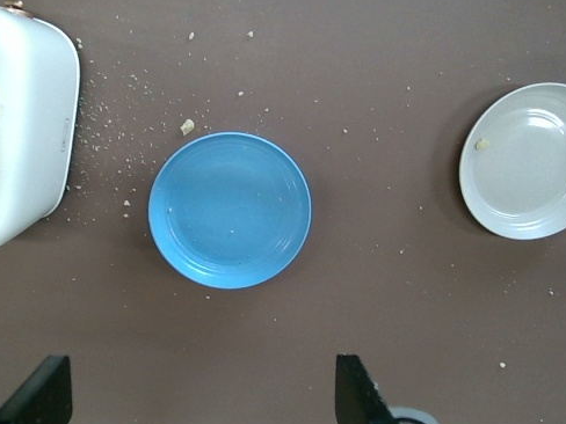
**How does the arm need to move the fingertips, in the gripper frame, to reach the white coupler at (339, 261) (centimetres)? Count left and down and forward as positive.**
Not in view

**Point to the blue plate, then give the depth in centimetres.**
(230, 209), 57 centimeters

